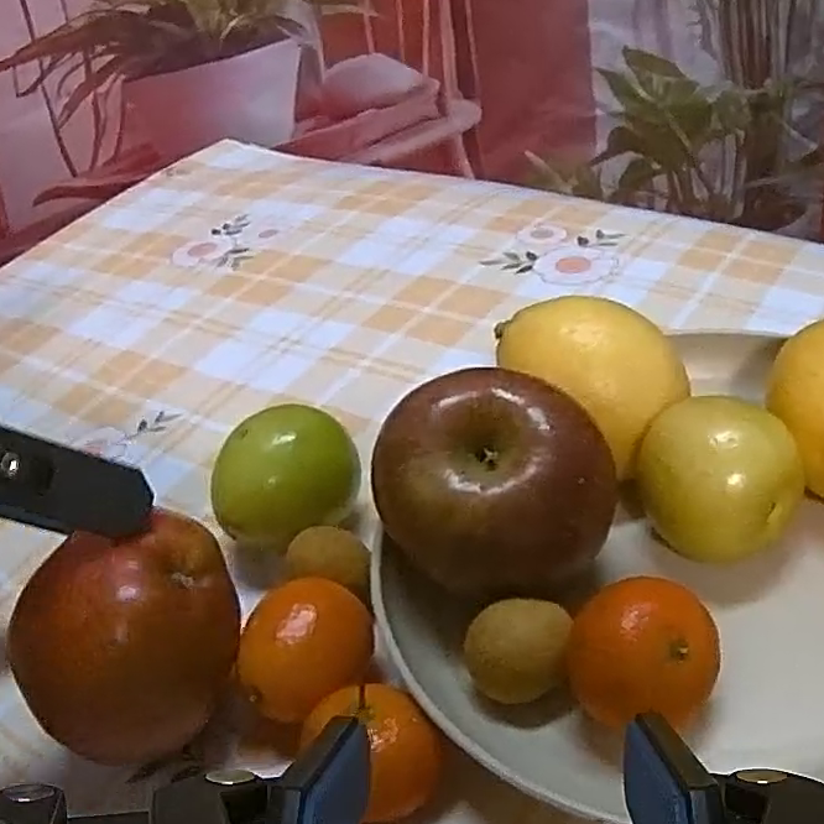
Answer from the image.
> If the camera were pointing due north, would the green apple @ (721, 483) be west or east of the dark red apple @ (494, 476)?
east
> To get the green apple @ (721, 483) out of the picture by the shortest sideways route, do I slide it left or right?
right
